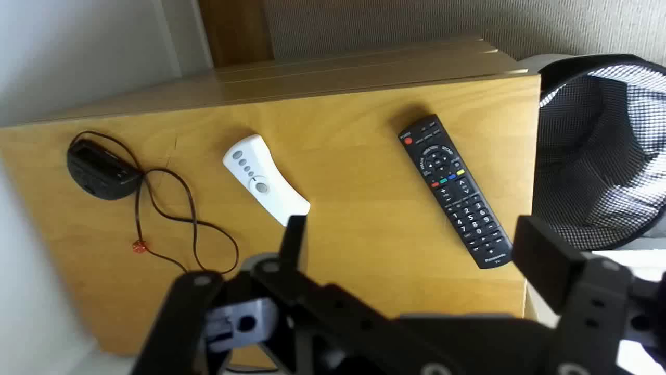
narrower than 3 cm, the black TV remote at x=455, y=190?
no

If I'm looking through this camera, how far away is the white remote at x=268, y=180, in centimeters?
49.3

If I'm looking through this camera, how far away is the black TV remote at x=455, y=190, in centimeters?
45.5

